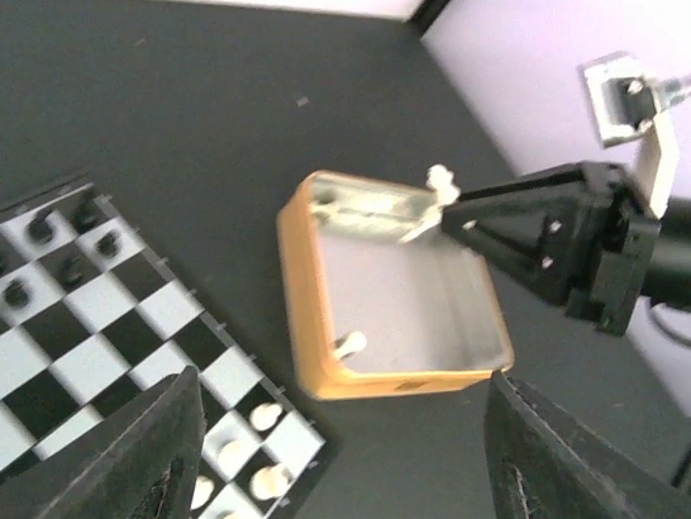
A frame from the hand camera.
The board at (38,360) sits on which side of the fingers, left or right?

left

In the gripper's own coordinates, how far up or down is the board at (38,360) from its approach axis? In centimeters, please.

down 12.5cm

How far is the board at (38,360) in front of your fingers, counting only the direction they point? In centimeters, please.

15.6cm

